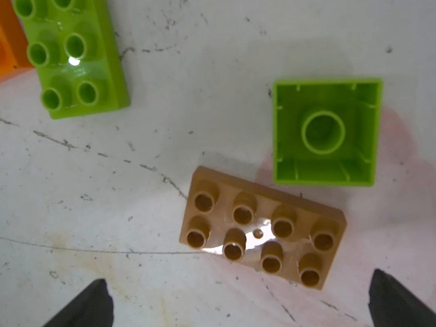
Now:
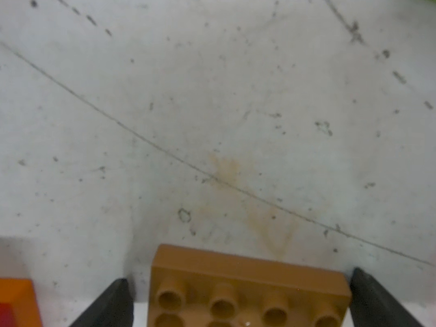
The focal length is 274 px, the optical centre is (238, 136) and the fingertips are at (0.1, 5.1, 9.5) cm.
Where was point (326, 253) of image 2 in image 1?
[136, 269]
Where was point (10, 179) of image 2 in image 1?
out of view
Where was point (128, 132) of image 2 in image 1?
[5, 240]
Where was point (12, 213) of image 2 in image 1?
out of view
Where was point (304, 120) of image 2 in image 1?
[74, 198]
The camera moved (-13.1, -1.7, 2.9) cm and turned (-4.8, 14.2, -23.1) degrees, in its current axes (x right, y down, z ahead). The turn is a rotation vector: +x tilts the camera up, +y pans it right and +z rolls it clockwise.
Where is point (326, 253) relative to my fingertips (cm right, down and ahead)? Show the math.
Same point in image 1: (136, 269)
Lens distortion: small
Corrected for the turn = (136, 269) rotated by (4.8, -14.2, 23.1) degrees = (7, 190)
Disparity in x = 7 − 326 = -319 px
Pixels from centre = 7 − 238 = -231 px
Depth = (focal length × move right − pixels from centre × move ahead) ÷ disparity = (274 × (-13.1) − (-231) × 2.9) ÷ (-319) = (-3589.4 − (-669.9)) ÷ (-319) = -2919.5 ÷ (-319) = 9.2 cm
Right of the camera ≈ 2.9 cm
Down from the camera ≈ 3.6 cm
From the fingertips = (right, down, depth) − fingertips = (2.9, 3.6, 9.2) − (0.1, 5.1, 9.5) = (2.8, -1.5, -0.3) cm
Between the fingers? maybe
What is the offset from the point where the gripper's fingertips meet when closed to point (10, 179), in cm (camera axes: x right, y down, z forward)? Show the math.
Same point in image 1: out of view, so can't triangulate
Depth by eye ≈ 8.7 cm
Right of the camera = (x − centre x) × depth ÷ focal length = (10 − 238) × 8.7 ÷ 274 = -7.2 cm
Down from the camera = (y − centre y) × depth ÷ focal length = (179 − 136) × 8.7 ÷ 274 = 1.4 cm
From the fingertips = (right, down, depth) − fingertips = (-7.2, 1.4, 8.7) − (0.1, 5.1, 9.5) = (-7.3, -3.7, -0.8) cm
Between the fingers? no
